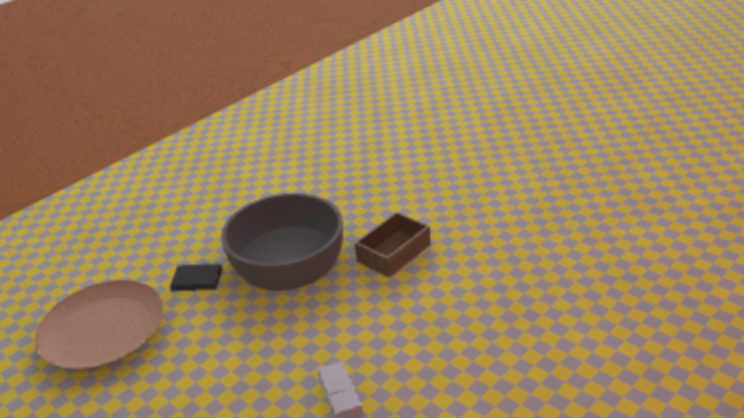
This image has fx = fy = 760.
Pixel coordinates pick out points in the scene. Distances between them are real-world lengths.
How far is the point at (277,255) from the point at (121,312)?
18.8 cm
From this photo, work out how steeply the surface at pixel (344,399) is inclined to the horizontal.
1°
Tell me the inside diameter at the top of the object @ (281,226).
13.1 cm
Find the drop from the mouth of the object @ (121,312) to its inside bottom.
1.2 cm
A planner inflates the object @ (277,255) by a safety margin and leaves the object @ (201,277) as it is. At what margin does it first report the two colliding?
1.2 cm
